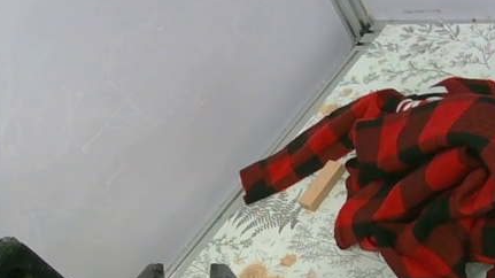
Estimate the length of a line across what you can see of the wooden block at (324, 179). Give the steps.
Real size ≈ 7.9 cm
Edges: (304, 208), (338, 162)
Size in the image = √((338 − 304)² + (208 − 162)²) = 57 px
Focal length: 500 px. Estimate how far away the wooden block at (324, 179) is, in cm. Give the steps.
Depth = focal length × real size / size in the image = 500 × 7.9 / 57 = 69.3 cm
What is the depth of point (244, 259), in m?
0.70
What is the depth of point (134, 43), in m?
0.71
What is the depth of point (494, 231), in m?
0.42
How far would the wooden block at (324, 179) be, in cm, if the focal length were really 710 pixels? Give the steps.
Depth = focal length × real size / size in the image = 710 × 7.9 / 57 = 98.4 cm
